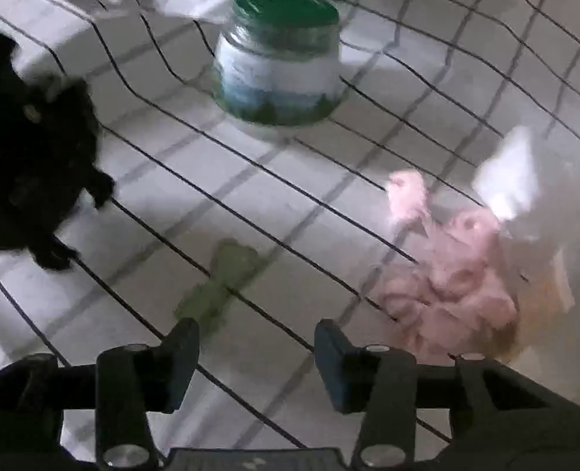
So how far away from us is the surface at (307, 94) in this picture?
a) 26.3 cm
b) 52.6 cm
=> a) 26.3 cm
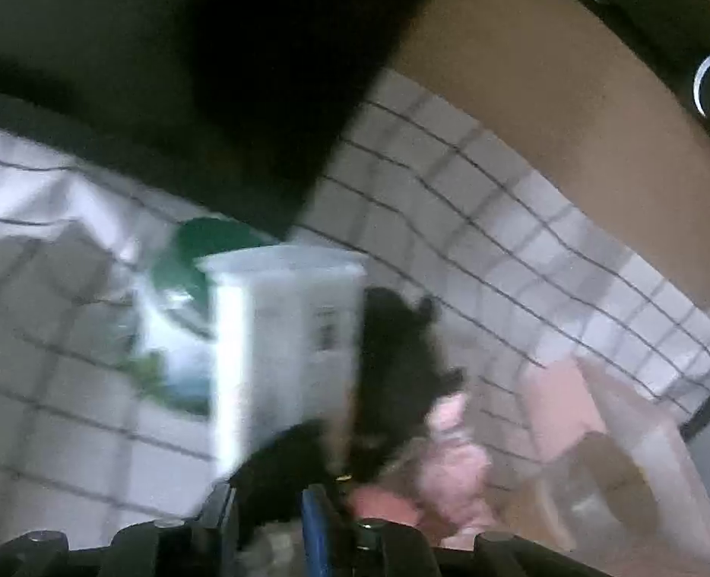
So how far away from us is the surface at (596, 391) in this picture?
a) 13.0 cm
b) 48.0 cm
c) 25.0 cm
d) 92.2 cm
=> b) 48.0 cm
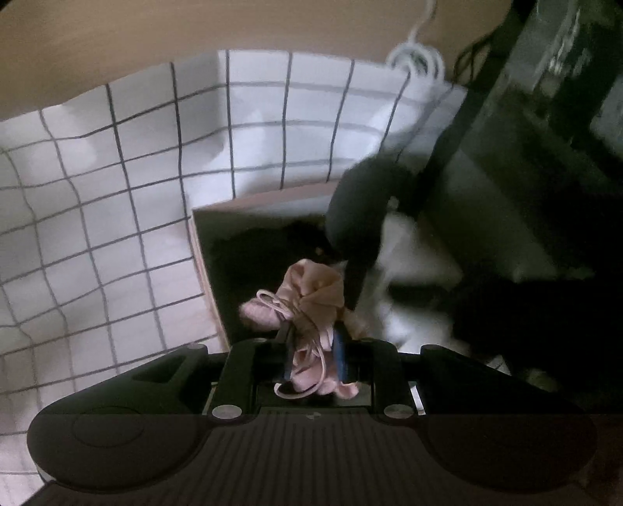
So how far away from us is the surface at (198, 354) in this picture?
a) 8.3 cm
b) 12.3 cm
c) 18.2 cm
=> a) 8.3 cm
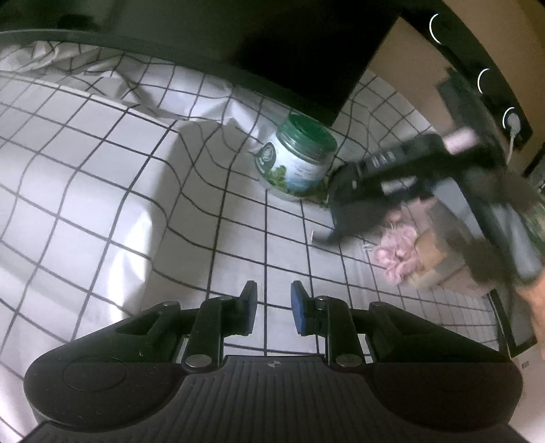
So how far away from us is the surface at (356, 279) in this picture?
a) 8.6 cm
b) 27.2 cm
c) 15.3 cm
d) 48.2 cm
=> b) 27.2 cm
